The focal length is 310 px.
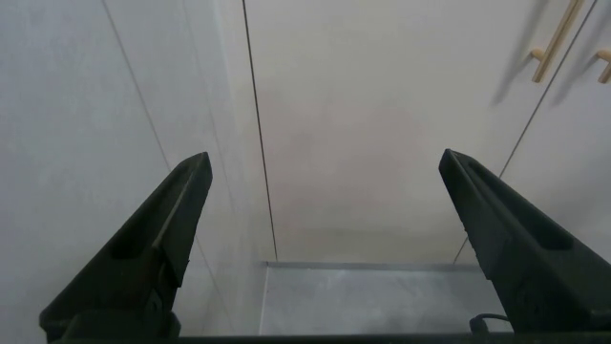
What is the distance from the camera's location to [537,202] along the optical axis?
0.520 m

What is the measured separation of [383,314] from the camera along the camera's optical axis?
0.664m

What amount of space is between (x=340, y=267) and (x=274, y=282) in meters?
0.157

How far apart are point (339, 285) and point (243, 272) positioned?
27.8 centimetres

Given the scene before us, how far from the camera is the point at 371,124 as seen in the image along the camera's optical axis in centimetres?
44.9

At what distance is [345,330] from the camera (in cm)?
65.1

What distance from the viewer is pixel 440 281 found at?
2.348 ft

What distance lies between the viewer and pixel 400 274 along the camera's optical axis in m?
0.721

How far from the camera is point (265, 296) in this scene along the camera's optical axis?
68.1 cm

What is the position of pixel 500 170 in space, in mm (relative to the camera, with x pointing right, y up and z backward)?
(316, 10, -495)

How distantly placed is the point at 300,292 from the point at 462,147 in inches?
17.69

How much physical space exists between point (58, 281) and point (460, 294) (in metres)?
0.759

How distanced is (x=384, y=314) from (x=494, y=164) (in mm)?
384

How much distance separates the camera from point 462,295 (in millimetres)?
695

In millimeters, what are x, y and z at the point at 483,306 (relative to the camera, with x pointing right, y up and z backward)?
(399, -289, -683)

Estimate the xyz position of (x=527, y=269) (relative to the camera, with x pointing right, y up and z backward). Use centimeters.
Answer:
(5.6, -2.3, -7.7)

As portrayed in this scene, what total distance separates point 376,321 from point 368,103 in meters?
0.471

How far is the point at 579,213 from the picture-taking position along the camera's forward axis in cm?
52.1
